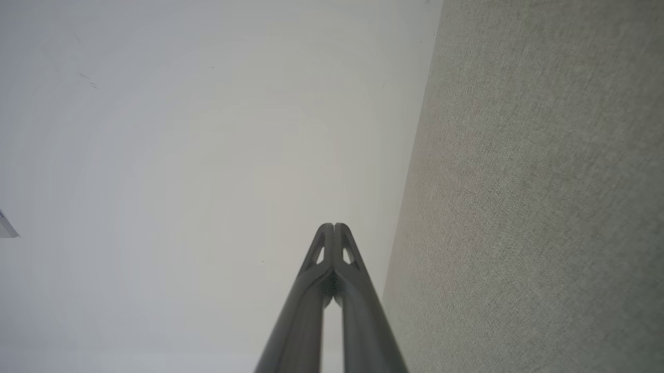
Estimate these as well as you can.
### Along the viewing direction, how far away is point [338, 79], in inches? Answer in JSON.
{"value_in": 21.4}

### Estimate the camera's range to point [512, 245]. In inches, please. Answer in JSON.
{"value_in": 6.5}

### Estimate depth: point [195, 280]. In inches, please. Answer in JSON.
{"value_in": 31.2}

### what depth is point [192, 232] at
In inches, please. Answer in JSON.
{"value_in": 28.0}

